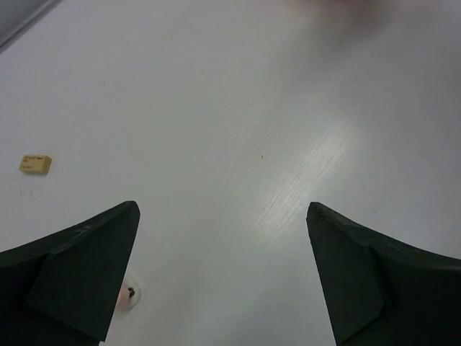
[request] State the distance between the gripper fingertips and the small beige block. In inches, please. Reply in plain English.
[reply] The separation between the fingertips and the small beige block measures 12.8 inches.
